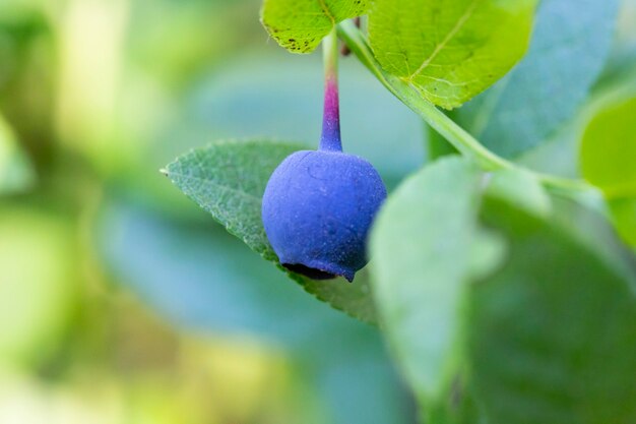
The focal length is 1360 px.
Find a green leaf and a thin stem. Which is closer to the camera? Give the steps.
Green leaf: at (426, 270), depth ≈ 7.3 cm
Thin stem: at (438, 115), depth ≈ 9.4 cm
Comparison: 7.3 < 9.4
Closer: green leaf
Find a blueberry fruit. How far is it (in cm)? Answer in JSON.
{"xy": [322, 212], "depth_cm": 8.8}
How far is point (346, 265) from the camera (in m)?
0.090
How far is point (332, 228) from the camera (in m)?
0.088
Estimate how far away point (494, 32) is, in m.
0.086
